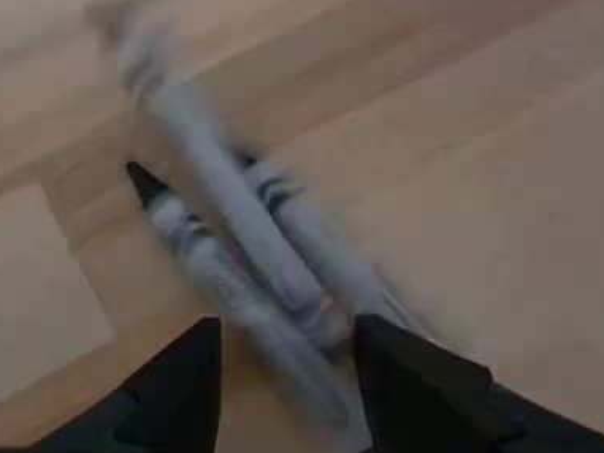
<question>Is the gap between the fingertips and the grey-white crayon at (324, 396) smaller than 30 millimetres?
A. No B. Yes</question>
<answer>B</answer>
